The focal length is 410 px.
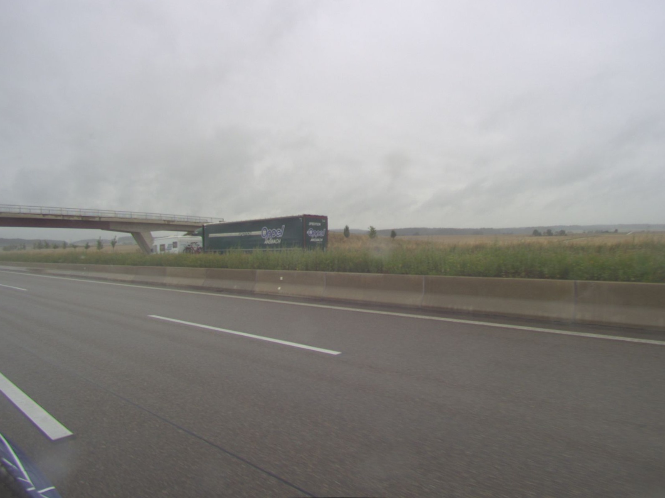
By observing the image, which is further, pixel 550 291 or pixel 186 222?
pixel 186 222

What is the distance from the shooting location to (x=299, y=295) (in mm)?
13571

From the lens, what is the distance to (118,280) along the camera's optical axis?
23322 millimetres

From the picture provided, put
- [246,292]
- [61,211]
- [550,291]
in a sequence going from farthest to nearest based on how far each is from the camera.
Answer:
[61,211] → [246,292] → [550,291]

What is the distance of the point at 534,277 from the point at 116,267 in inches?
906

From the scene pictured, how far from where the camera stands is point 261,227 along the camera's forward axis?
1318 inches

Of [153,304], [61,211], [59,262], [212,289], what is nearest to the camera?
[153,304]

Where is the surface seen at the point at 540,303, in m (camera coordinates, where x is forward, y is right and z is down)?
(8.79, 4.46, 1.13)

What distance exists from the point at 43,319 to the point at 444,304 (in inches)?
369

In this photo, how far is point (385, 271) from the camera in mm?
11944

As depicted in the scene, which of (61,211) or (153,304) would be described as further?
(61,211)

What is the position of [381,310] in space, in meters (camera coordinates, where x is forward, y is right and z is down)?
(11.23, 1.33, 1.63)

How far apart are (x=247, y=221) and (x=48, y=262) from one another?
55.2 ft

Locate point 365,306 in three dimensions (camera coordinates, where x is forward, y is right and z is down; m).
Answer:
(11.69, 0.95, 1.59)

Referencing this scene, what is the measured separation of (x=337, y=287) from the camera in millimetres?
12631

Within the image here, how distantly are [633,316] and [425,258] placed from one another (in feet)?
15.9

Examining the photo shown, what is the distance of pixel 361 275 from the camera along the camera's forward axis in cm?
1204

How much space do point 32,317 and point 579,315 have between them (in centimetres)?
1228

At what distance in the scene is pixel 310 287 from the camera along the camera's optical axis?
13420mm

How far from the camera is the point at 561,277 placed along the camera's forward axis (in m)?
8.99

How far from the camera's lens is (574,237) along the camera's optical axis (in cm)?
2965

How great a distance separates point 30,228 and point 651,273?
72828 mm

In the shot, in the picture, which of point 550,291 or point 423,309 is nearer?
point 550,291
